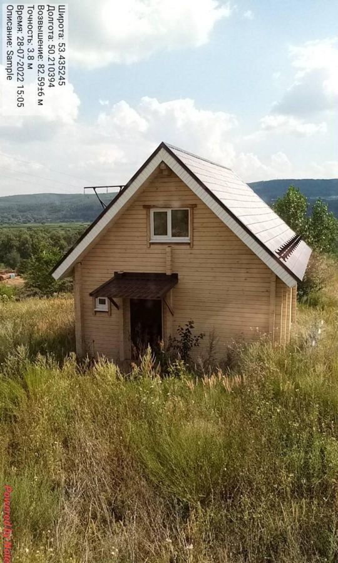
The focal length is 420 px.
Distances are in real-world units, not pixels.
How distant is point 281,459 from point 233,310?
19.8ft

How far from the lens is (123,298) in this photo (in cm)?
1128

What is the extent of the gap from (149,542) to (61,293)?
22408 mm

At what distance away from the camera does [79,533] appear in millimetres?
4199

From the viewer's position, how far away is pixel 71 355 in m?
8.12

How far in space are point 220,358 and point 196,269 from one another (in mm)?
2371

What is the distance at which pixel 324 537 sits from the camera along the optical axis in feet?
12.8

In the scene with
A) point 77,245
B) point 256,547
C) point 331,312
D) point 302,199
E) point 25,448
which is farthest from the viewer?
point 302,199

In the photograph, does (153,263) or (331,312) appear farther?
(331,312)

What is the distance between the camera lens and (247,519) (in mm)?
3988

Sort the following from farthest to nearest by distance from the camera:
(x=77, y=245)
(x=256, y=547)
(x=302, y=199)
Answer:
1. (x=302, y=199)
2. (x=77, y=245)
3. (x=256, y=547)

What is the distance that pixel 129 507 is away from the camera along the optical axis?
452 centimetres

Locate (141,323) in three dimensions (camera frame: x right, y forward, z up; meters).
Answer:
(-0.76, 11.62, -1.18)

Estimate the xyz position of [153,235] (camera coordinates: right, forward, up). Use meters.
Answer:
(-0.42, 11.07, 1.22)

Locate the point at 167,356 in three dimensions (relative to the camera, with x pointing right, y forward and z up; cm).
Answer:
(-4, 1017, -184)

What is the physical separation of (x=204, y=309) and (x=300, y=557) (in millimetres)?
7357

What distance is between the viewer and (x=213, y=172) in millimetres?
12734

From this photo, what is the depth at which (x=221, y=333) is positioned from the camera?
10742mm

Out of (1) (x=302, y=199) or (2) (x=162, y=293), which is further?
(1) (x=302, y=199)

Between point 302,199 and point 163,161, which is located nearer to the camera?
point 163,161

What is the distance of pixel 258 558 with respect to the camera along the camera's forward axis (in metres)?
3.85

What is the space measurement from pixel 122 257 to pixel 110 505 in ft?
24.5

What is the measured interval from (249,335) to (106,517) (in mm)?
6763
